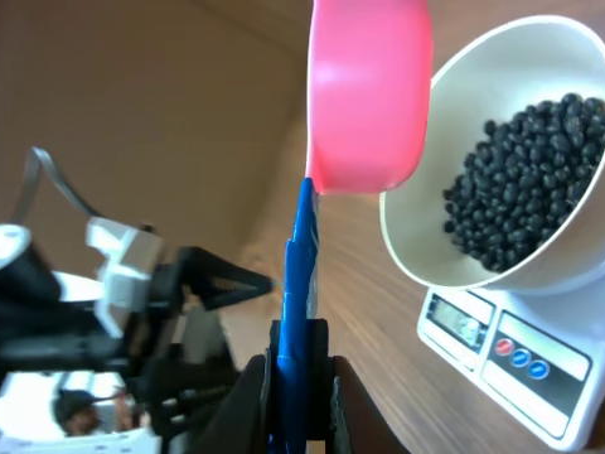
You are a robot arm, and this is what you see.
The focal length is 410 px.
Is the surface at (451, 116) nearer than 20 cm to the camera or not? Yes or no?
No
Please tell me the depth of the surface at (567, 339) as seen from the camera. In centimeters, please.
~24.3 cm
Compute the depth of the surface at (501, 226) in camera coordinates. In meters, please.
~0.268 m
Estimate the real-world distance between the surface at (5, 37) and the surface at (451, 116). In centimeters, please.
~90.0 cm
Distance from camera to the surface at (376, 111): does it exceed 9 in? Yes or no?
No
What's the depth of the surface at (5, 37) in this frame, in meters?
~0.797 m
